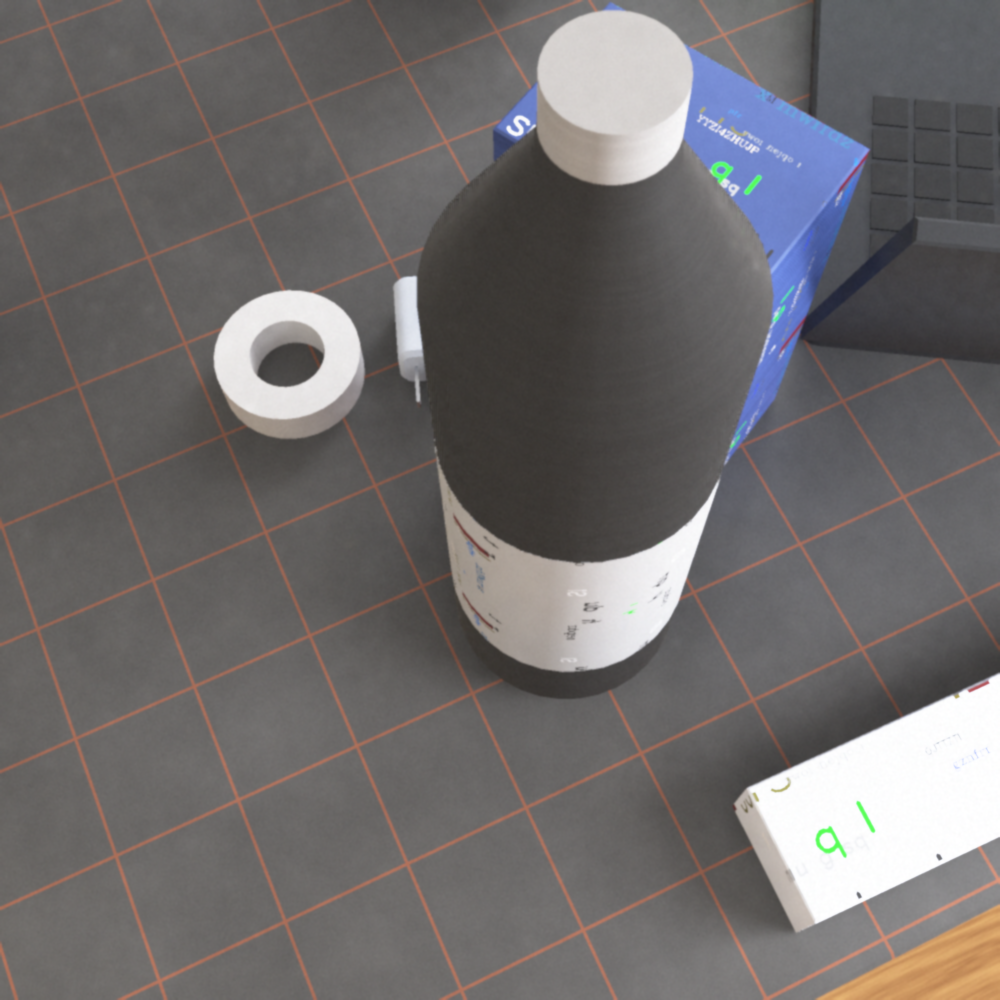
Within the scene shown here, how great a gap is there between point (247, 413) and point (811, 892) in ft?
0.95

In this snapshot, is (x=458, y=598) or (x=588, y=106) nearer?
(x=588, y=106)

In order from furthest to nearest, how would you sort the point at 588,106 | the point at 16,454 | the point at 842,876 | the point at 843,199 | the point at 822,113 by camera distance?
the point at 822,113, the point at 16,454, the point at 842,876, the point at 843,199, the point at 588,106

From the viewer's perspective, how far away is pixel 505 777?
52.1cm

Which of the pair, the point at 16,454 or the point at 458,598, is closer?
the point at 458,598

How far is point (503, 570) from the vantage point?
1.361 ft

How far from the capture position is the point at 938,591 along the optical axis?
54.7cm

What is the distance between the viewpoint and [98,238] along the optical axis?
24.32 inches

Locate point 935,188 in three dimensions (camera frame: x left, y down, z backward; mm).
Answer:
(-194, -139, -607)

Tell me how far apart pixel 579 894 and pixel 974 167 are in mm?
365

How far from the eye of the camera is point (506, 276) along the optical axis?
0.30 metres

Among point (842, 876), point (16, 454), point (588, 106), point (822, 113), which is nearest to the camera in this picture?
point (588, 106)

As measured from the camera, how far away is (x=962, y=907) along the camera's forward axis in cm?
50.0

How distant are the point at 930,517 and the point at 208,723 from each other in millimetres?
303

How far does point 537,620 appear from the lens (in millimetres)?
445

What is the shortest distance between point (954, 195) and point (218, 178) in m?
0.33

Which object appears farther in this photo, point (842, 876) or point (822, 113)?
point (822, 113)

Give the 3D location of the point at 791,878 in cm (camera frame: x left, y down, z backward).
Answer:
(-10.1, 13.1, -47.2)

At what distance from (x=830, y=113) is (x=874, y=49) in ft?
0.14

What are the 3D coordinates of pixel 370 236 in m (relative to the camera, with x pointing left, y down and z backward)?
(0.059, -0.119, -0.616)

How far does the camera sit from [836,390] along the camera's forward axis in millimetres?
583

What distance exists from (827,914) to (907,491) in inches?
7.29

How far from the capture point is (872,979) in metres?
1.16
